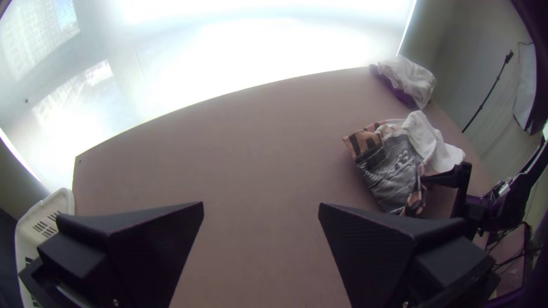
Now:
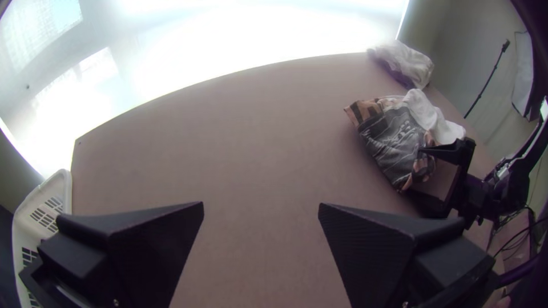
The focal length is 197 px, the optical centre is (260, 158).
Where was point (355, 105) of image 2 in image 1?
[354, 137]
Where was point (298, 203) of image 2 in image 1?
[293, 234]
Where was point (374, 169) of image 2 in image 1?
[370, 199]
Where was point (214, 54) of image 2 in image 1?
[214, 69]
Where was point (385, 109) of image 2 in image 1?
[384, 137]
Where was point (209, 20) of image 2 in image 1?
[210, 34]
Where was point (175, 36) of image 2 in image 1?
[175, 51]
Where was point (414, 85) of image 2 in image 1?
[415, 104]
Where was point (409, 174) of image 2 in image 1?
[403, 208]
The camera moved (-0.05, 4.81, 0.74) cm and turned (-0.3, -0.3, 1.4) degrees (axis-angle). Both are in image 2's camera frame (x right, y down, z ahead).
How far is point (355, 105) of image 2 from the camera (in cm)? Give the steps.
Match in image 1: (354, 137)
Lens distortion: too large to triangulate
Estimated depth ≈ 30.4 cm
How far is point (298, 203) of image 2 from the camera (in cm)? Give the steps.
Match in image 1: (293, 234)
Lens distortion: too large to triangulate
Estimated depth ≈ 27.3 cm
